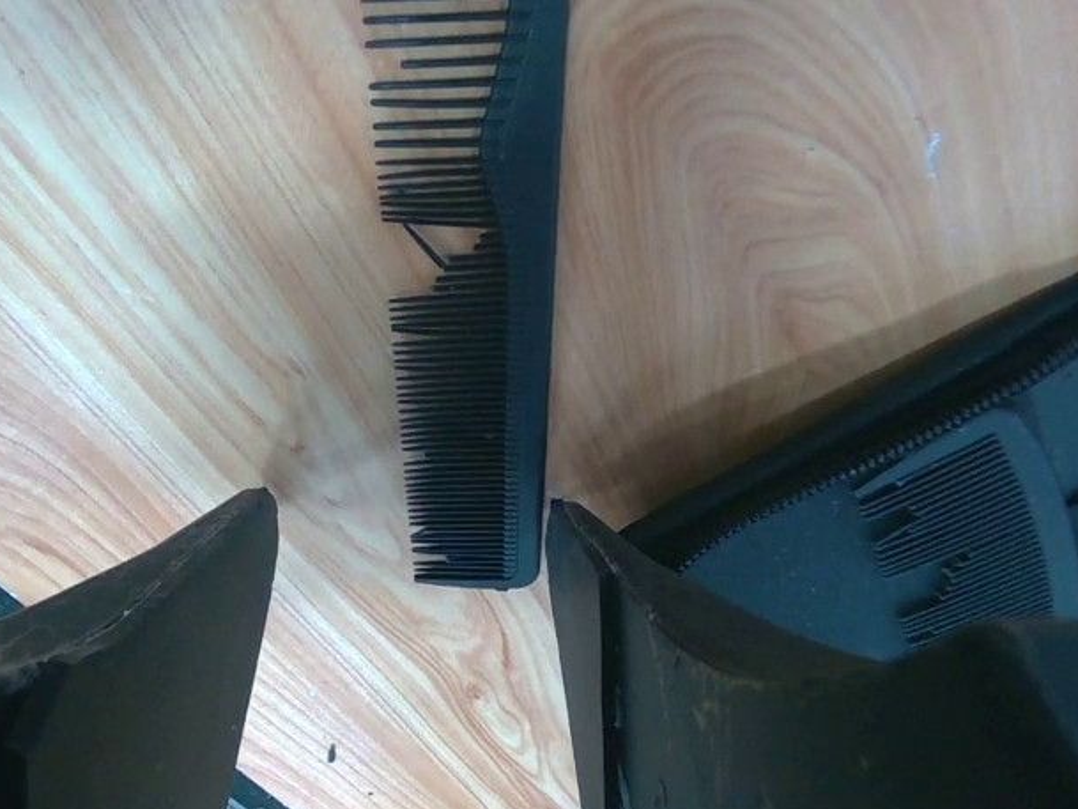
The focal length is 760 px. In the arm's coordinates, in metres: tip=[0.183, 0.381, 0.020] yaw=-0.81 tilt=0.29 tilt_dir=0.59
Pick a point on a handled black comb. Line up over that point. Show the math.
Handled black comb: at (469, 133)
Going straight down, the gripper lands at: (408, 496)
Gap right in the picture ~ 0.012 m
Gap up in the picture ~ 0.070 m
Picture right, in the arm's axes = (cos(yaw), sin(yaw)) = (cos(-0.81), sin(-0.81)) = (0.689, -0.724)
Picture up, in the arm's axes = (-sin(yaw), cos(yaw)) = (0.724, 0.689)
Move = gap right * picture right + gap up * picture up = 0.012 * (0.689, -0.724) + 0.070 * (0.724, 0.689) = (0.059, 0.040) m
New position = tip + move = (0.183, 0.381) + (0.059, 0.040) = (0.242, 0.421) m
Length of the move = sqrt(0.059**2 + 0.040**2) = 0.071 m
Lined up before moving (within 0.02 m)? 0.071 >= 0.02, so no
